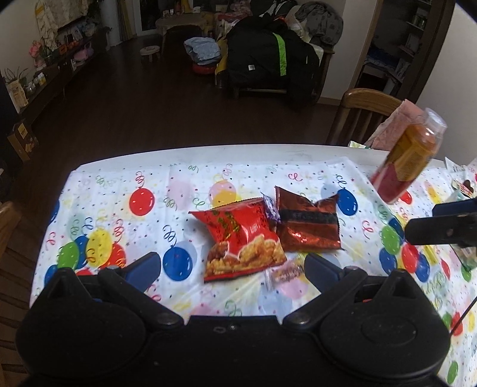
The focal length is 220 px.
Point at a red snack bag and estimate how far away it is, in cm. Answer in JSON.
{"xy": [246, 247], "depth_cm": 23.2}
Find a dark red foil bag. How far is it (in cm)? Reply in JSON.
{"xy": [307, 227], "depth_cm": 27.1}
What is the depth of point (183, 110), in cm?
163.1
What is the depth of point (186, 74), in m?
2.021
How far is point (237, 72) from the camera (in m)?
1.439
